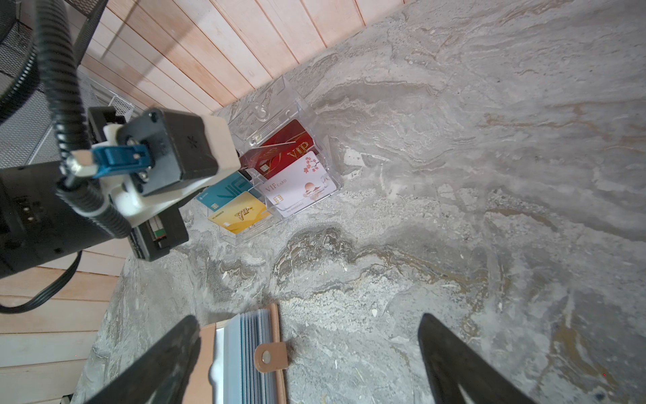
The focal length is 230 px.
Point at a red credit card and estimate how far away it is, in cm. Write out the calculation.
Location: (270, 167)
Endpoints: (257, 170), (313, 141)
Size in pixels = √((313 − 257)² + (170 − 141)²) = 63 px
True size ≈ 7.2 cm
Distance = focal length × true size / size in pixels = 230 × 7.2 / 63 = 26.3 cm
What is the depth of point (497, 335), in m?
0.15
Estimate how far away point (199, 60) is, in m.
0.52
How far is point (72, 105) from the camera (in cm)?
8.4
